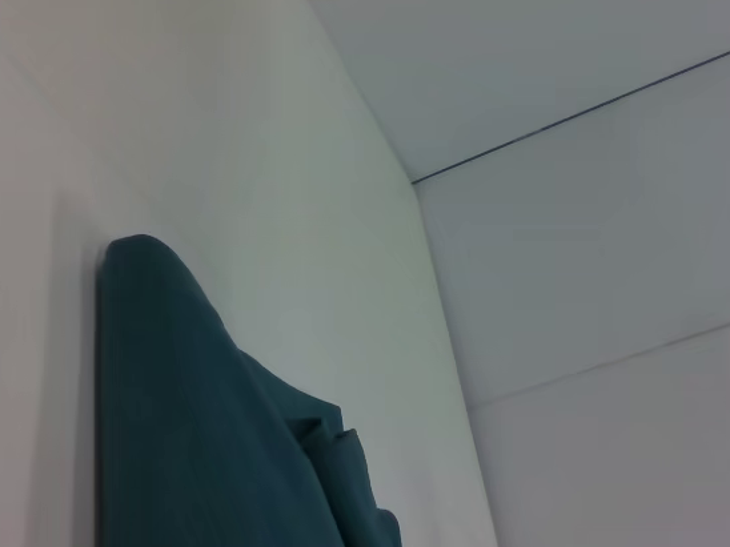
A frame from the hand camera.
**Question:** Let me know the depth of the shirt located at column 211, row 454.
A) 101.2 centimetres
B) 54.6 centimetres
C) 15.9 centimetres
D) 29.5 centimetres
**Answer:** D

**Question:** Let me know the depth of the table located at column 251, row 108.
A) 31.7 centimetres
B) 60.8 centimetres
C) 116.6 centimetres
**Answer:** B

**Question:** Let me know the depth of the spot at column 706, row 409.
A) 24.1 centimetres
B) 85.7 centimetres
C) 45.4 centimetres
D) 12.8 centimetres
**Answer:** B

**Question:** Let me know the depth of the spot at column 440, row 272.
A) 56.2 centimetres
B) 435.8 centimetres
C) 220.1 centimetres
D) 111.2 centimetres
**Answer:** D

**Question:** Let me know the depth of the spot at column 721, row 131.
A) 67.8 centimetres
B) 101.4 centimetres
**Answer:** B

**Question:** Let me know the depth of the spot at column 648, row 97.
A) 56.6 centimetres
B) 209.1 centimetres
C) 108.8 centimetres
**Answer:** C

